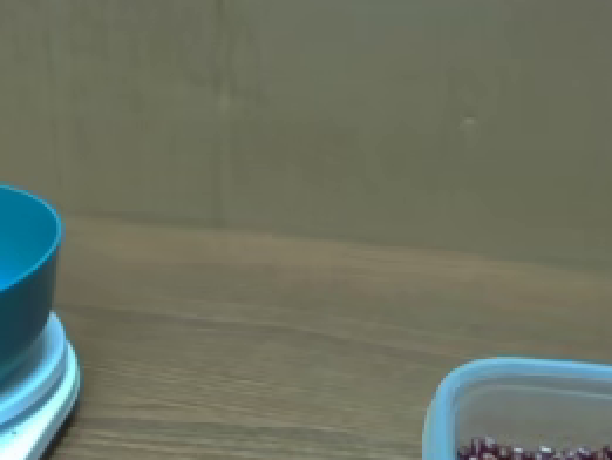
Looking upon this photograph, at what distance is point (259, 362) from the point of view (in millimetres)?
463

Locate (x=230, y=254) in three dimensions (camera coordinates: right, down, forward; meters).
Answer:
(-0.060, 0.020, 0.599)

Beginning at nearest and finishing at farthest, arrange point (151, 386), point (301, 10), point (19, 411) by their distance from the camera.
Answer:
point (19, 411)
point (151, 386)
point (301, 10)

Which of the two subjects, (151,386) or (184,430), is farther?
(151,386)

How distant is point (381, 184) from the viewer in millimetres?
609

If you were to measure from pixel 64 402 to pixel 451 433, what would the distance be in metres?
0.198

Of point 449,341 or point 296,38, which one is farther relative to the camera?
point 296,38

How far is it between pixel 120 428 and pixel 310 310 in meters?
0.170

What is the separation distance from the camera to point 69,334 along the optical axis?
0.480 m

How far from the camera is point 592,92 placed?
55.6cm

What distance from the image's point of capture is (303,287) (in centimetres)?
55.4

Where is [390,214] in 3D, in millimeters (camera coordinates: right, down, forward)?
(67, -12, 617)

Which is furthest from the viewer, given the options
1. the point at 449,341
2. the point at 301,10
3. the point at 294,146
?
the point at 294,146

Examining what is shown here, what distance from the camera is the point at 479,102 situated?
57.3 centimetres

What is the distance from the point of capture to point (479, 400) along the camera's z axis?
0.331 metres

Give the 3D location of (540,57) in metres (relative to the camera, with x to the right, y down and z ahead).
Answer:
(0.166, -0.122, 0.553)

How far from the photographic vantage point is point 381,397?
43.6 cm

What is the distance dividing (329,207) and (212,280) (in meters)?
0.122

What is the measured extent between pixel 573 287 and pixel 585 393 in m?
0.250

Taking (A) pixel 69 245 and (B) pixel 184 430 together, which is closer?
(B) pixel 184 430

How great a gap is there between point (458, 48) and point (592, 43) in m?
0.091

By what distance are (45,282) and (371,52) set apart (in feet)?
1.048

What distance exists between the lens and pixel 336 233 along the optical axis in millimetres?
632
